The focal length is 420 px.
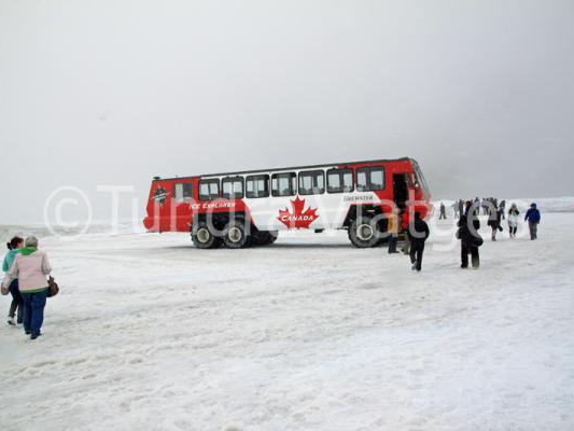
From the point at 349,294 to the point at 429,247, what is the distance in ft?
31.0

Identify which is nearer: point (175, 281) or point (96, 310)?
point (96, 310)

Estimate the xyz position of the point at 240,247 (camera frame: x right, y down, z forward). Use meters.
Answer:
(-2.15, 1.47, 19.38)

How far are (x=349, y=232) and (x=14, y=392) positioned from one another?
47.4 ft

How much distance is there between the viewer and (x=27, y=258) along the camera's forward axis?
6050mm

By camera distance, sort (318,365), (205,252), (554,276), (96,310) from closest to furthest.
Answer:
(318,365) < (96,310) < (554,276) < (205,252)

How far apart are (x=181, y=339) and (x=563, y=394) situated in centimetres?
438

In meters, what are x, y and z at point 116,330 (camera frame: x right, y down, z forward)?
(-2.61, 1.76, 6.38)

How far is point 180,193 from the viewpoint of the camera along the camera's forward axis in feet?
66.2

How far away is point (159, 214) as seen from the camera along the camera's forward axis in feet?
67.4

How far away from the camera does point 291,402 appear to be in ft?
12.2

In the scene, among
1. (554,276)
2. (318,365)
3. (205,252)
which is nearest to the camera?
(318,365)

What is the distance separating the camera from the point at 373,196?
55.2 ft

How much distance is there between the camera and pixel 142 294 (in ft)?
30.0

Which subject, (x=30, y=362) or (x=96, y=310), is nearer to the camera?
(x=30, y=362)

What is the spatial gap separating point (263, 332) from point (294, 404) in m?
2.29

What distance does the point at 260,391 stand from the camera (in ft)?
13.0

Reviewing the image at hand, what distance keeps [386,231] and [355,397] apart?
45.8ft

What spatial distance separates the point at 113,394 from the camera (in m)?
4.05

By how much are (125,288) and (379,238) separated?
10502 millimetres

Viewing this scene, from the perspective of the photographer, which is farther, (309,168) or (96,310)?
(309,168)

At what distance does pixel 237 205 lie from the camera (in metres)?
19.1

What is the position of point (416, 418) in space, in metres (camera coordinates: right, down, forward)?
(1.03, 1.63, 3.36)
